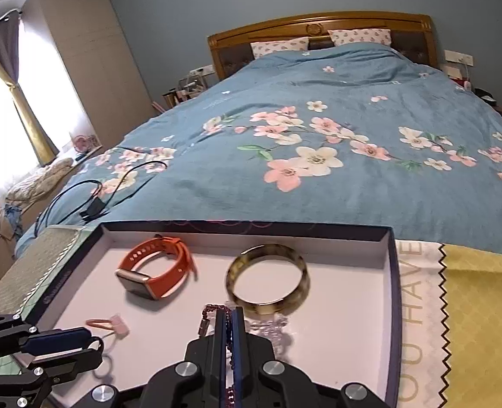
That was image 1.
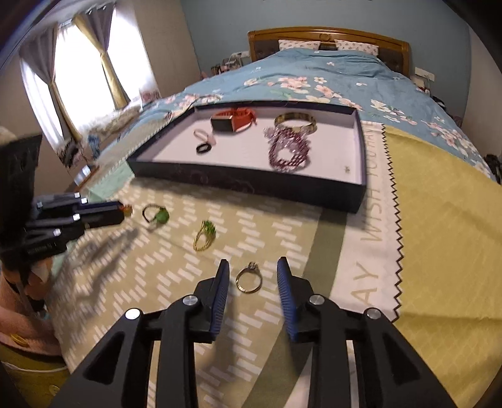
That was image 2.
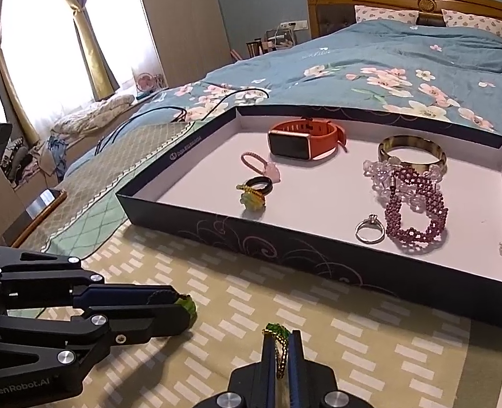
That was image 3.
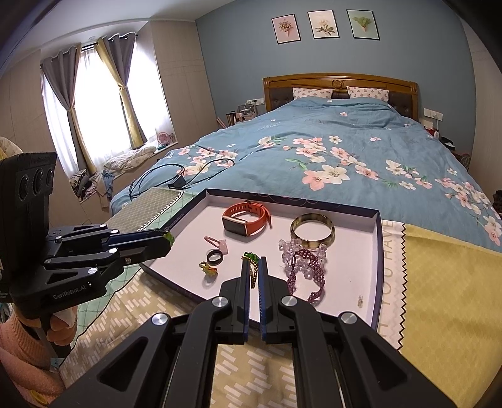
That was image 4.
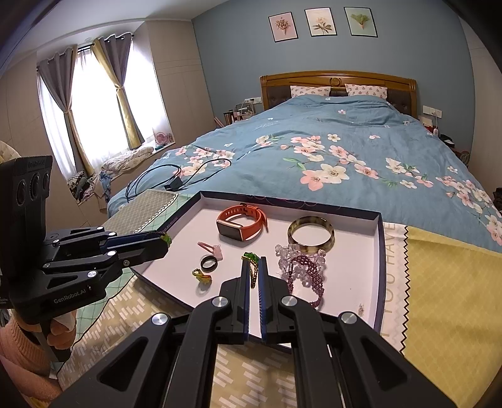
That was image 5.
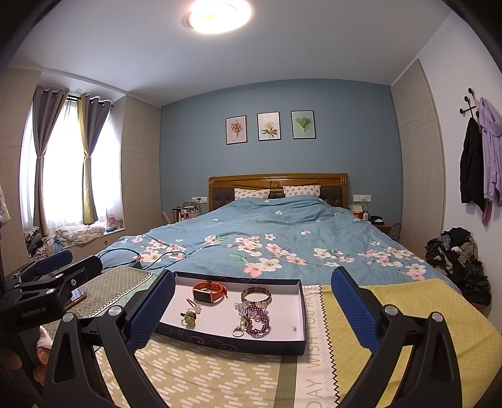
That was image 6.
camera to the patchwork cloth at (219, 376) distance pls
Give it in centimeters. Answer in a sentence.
The picture puts the patchwork cloth at (219, 376) at a depth of 17.9 cm.
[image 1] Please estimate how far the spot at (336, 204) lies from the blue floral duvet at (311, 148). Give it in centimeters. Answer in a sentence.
A string stretched from the spot at (336, 204) to the blue floral duvet at (311, 148) would measure 16.8 cm.
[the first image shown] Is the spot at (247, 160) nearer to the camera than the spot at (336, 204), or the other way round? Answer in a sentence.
Between the spot at (336, 204) and the spot at (247, 160), the one more in the foreground is the spot at (336, 204).
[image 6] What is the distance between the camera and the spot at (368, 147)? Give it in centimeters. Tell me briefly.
The spot at (368, 147) sits 202.4 cm from the camera.
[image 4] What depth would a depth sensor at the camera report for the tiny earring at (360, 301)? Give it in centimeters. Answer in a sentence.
The range from the camera to the tiny earring at (360, 301) is 16.2 cm.
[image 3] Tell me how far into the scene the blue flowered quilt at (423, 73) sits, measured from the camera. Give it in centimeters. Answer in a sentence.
Relative to the camera, the blue flowered quilt at (423, 73) sits at a depth of 70.8 cm.
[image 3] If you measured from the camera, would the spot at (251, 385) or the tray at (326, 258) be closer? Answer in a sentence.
From the camera's viewpoint, the closer of the spot at (251, 385) and the tray at (326, 258) is the spot at (251, 385).
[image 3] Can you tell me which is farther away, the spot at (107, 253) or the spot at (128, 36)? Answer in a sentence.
Seen from the camera, of the spot at (107, 253) and the spot at (128, 36) the further one is the spot at (128, 36).
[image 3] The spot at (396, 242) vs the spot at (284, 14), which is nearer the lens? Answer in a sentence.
Between the spot at (396, 242) and the spot at (284, 14), the lens is nearest to the spot at (396, 242).
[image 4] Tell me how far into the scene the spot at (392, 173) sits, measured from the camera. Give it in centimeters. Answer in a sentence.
The distance between the lens and the spot at (392, 173) is 52.8 cm.
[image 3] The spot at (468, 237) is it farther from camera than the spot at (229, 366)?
yes
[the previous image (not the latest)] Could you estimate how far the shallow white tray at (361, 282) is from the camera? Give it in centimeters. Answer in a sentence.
The distance between the lens and the shallow white tray at (361, 282) is 17.5 cm.
